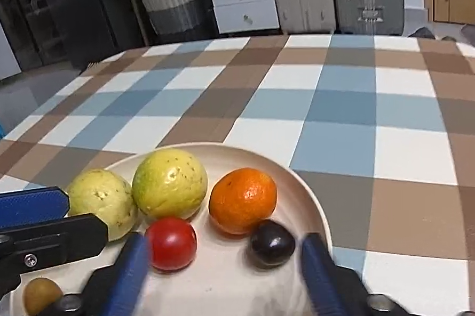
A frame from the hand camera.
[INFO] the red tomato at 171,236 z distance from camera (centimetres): 18.5
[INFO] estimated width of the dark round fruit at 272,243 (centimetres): 2.6
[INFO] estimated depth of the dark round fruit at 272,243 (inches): 6.9
